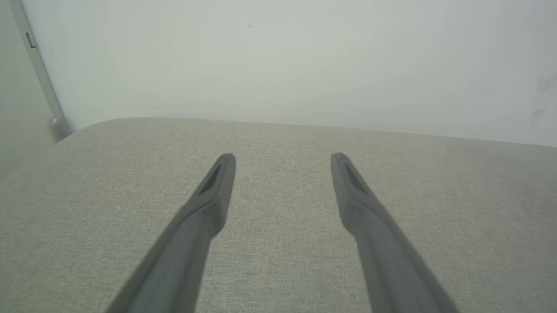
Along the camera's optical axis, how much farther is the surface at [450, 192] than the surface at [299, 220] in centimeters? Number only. 4.4
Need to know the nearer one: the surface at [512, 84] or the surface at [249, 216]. surface at [249, 216]
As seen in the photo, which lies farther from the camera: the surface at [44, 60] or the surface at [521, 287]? surface at [44, 60]
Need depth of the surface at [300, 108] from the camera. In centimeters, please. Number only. 66.3
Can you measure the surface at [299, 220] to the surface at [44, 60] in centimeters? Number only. 81.6
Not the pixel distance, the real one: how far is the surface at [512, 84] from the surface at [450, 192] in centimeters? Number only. 55.6
